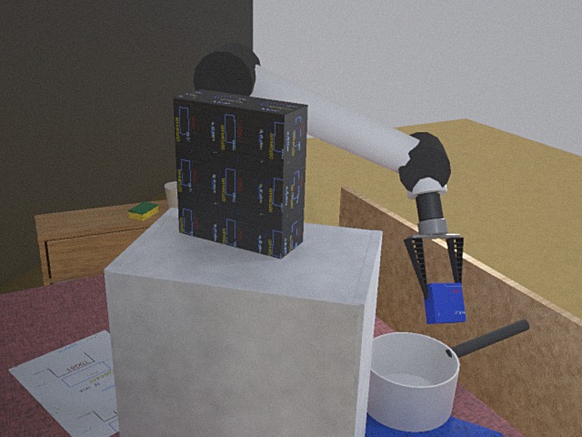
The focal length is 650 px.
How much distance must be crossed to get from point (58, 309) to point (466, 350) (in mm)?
892

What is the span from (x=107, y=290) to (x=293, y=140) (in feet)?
0.970

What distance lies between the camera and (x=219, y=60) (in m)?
1.128

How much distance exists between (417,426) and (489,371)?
426 millimetres

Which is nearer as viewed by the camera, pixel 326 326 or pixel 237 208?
pixel 326 326

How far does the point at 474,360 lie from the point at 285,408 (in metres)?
0.839

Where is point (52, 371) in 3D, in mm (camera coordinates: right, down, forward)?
(-461, 296, 1264)

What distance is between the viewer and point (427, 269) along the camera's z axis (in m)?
1.623

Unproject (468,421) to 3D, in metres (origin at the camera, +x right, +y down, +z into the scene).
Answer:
(0.316, 0.361, 1.161)

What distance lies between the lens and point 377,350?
1.242m

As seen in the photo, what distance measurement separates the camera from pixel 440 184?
4.377 ft

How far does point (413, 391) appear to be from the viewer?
1.098m

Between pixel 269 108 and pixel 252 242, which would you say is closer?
pixel 269 108

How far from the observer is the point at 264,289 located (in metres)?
0.767

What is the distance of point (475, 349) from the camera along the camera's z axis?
1.209m

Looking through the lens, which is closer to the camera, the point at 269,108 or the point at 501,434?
the point at 269,108

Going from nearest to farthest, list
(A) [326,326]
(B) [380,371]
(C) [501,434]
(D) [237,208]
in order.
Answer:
(A) [326,326], (D) [237,208], (C) [501,434], (B) [380,371]

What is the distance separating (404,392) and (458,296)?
299mm

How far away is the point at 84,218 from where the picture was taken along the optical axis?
225.3 centimetres

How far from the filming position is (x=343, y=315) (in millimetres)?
747

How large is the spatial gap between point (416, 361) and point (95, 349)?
2.128ft

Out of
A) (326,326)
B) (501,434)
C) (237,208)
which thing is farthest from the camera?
(501,434)

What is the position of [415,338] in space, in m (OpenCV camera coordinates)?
(0.237, 0.228, 1.249)
